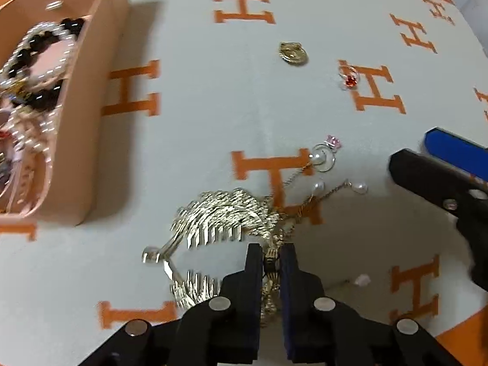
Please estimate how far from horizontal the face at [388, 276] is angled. 0°
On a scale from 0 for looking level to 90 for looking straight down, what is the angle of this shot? 75°
